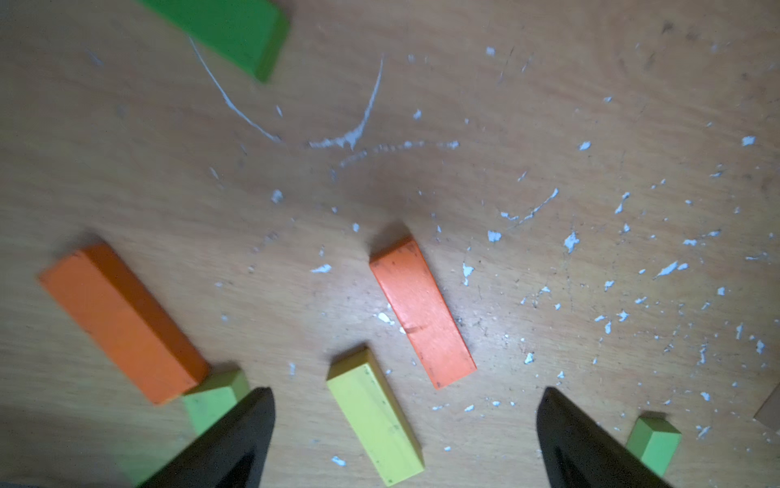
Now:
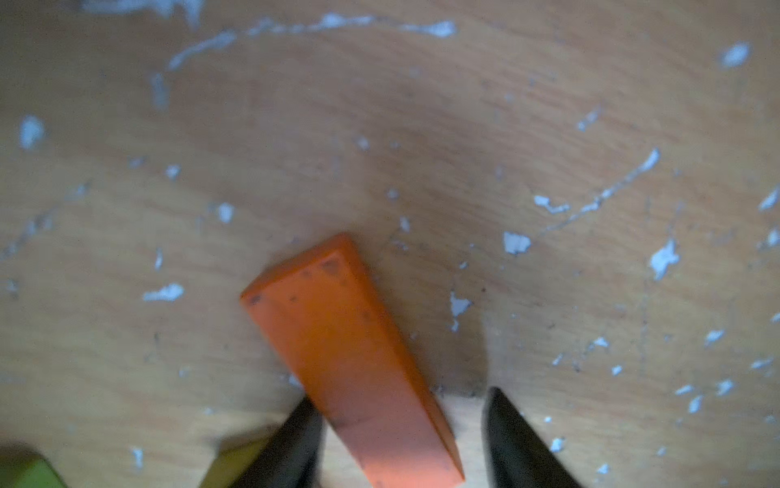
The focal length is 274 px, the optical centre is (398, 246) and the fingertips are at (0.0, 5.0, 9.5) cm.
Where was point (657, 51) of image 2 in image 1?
[549, 147]
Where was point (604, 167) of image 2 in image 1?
[532, 197]
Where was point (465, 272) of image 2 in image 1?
[470, 252]
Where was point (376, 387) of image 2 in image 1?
[429, 309]
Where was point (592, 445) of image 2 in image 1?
[552, 357]
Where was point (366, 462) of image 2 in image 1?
[423, 355]
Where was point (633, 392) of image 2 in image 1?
[569, 320]
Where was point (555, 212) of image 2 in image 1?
[512, 220]
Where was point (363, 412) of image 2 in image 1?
[423, 323]
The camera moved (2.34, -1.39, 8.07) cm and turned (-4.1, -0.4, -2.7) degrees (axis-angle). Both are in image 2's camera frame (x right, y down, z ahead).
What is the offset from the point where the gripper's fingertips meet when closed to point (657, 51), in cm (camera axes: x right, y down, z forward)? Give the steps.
Match in image 1: (549, 147)
Lens distortion: small
With the camera's turn undone = (549, 147) rotated by (4.1, 0.4, 2.7) degrees = (561, 131)
Shift in x = 561 − 657 = -96 px
Pixels from centre = 561 − 398 = 163 px
Depth = (focal length × move right − pixels from centre × move ahead) / shift = (274 × 2.34 − 163 × 8.07) / (-96) = (641.16 − 1315.41) / (-96) = -674.25 / (-96) = 7.0 cm
Right of the camera ≈ 6.6 cm
Down from the camera ≈ -4.8 cm
From the fingertips = (right, down, depth) − fingertips = (6.6, -4.8, 7.0) − (0.0, 5.0, 9.5) = (6.6, -9.8, -2.5) cm
Between the fingers? no
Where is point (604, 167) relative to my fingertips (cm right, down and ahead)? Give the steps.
Match in image 1: (532, 197)
Lens distortion: small
With the camera's turn undone = (532, 197) rotated by (4.1, 0.4, 2.7) degrees = (539, 183)
Shift in x = 539 − 604 = -65 px
Pixels from centre = 539 − 398 = 141 px
Depth = (focal length × move right − pixels from centre × move ahead) / shift = (274 × 2.34 − 141 × 8.07) / (-65) = (641.16 − 1137.87) / (-65) = -496.71 / (-65) = 7.6 cm
Right of the camera = (x − centre x) × depth / focal length = (604 − 398) × 7.6 / 274 = 5.7 cm
Down from the camera = (y − centre y) × depth / focal length = (167 − 246) × 7.6 / 274 = -2.2 cm
From the fingertips = (right, down, depth) − fingertips = (5.7, -2.2, 7.6) − (0.0, 5.0, 9.5) = (5.7, -7.2, -1.9) cm
Between the fingers? no
